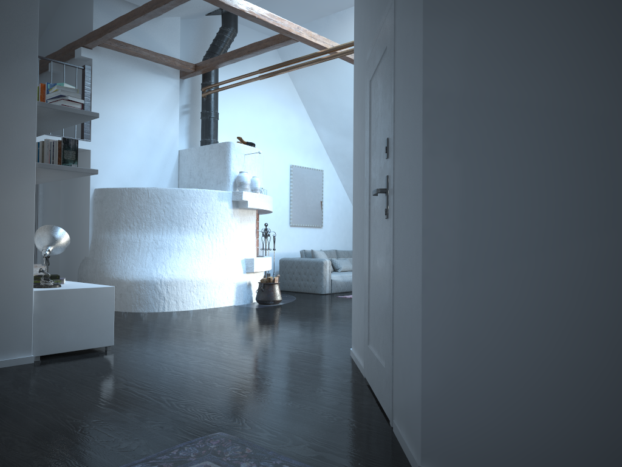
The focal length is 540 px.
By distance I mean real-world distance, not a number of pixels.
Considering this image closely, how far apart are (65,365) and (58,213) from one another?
476cm

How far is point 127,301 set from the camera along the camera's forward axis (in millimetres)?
6681

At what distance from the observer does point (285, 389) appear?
125 inches

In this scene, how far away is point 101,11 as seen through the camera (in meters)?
7.45

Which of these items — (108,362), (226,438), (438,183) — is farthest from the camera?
(108,362)

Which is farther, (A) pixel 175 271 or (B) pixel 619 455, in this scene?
(A) pixel 175 271

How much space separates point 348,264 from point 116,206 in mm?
4774

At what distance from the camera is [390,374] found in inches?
101

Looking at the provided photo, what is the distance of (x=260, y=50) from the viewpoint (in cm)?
733

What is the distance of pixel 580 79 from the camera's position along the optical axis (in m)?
1.64

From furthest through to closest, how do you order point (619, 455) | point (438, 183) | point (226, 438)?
point (226, 438)
point (438, 183)
point (619, 455)

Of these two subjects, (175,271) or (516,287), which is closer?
(516,287)

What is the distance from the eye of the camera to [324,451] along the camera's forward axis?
7.29ft

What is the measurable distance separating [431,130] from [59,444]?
1.99m

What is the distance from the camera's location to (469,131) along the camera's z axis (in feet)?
6.15

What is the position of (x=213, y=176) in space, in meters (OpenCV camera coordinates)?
(-1.41, -0.82, 7.81)

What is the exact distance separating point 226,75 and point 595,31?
27.4ft

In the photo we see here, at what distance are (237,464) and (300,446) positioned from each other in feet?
1.03

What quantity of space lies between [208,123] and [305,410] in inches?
255

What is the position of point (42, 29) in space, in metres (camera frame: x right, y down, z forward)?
(-4.17, -3.17, 8.37)

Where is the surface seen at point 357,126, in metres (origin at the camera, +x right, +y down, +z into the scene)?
(0.34, -0.79, 3.98)

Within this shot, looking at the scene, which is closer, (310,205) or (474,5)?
(474,5)

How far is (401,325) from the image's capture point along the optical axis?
7.67ft
